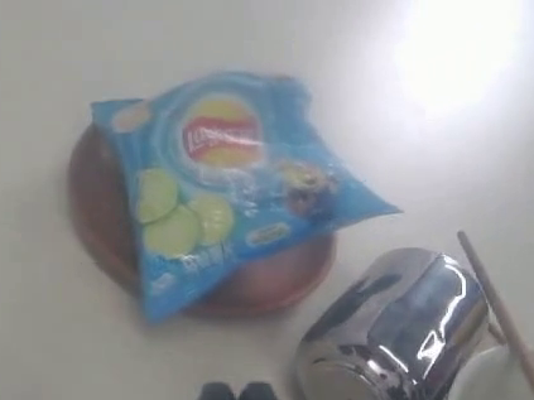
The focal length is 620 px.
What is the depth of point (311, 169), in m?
0.31
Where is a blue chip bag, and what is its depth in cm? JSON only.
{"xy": [234, 179], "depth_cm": 29.3}
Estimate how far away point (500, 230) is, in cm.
44.6
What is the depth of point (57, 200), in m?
0.34
